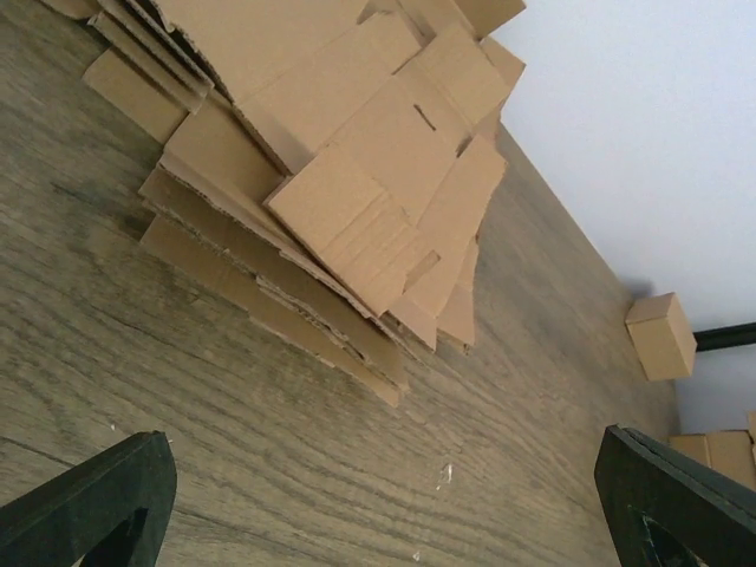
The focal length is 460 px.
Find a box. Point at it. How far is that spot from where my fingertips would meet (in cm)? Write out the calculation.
Where the fingertips would meet: pixel (385, 456), depth ≈ 9.5 cm
Box: pixel (657, 324), depth ≈ 70.0 cm
Ahead = object depth − fingertip depth = 70.0 − 9.5 = 60.5 cm
Right of the fingertips ≈ 41.8 cm
Down from the fingertips ≈ 2.1 cm
Distance = √(ahead² + right² + down²) = √(60.5² + 41.8² + 2.1²) = 73.6 cm
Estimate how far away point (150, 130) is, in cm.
23.3
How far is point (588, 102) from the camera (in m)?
0.57
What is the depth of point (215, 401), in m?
0.23
